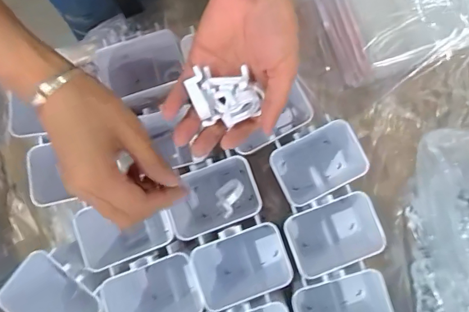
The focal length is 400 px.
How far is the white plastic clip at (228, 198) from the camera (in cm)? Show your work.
Edges: (241, 182), (223, 216)
Actual size ~ 4.0 cm
Size in the image = sqrt((241 - 223)**2 + (216 - 182)**2) = 38 px
Distance from the camera = focal length * actual size / size in the image = 400 * 4.0 / 38 = 42.1 cm
